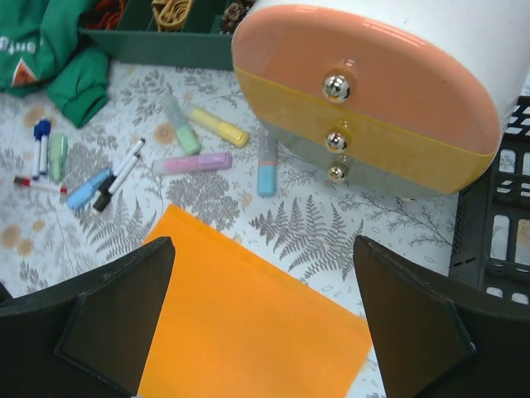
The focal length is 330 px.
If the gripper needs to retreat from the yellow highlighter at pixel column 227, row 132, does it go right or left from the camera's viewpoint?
Right
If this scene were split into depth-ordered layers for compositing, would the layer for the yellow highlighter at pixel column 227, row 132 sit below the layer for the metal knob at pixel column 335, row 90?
Yes
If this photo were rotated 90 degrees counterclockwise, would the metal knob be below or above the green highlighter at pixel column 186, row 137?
Above
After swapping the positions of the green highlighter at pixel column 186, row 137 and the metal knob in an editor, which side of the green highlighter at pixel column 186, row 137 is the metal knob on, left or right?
Left
